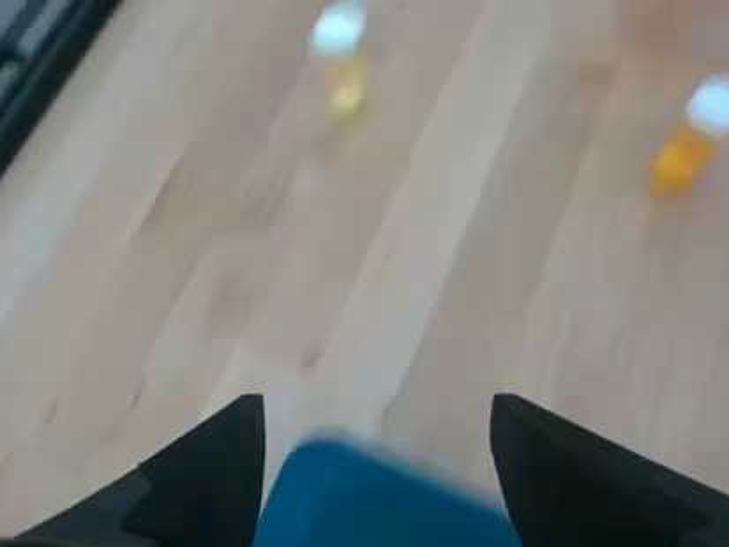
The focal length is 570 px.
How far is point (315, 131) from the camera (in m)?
0.360
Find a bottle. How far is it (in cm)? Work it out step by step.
Pixel: (338, 32)
Endpoints: (316, 58), (362, 58)
Span in the image = 362 − 316 = 46 px
Actual span ≈ 2.6 cm
Distance = focal length × actual span / span in the image = 570 × 2.6 / 46 = 32.2 cm
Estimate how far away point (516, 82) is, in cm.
35.4
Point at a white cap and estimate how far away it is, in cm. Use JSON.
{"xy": [726, 97], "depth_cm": 26.5}
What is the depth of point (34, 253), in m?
0.357
